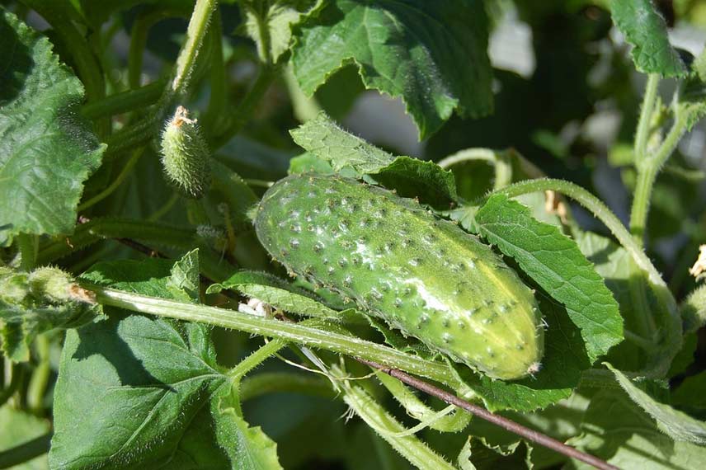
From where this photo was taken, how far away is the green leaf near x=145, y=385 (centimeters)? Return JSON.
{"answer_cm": 39.4}
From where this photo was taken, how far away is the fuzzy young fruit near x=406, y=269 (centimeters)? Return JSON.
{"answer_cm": 37.8}
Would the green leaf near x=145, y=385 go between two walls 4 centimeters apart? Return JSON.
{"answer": false}
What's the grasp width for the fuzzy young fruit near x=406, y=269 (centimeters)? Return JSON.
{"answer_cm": 3.7}
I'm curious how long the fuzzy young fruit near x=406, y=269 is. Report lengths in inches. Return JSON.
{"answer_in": 4.0}
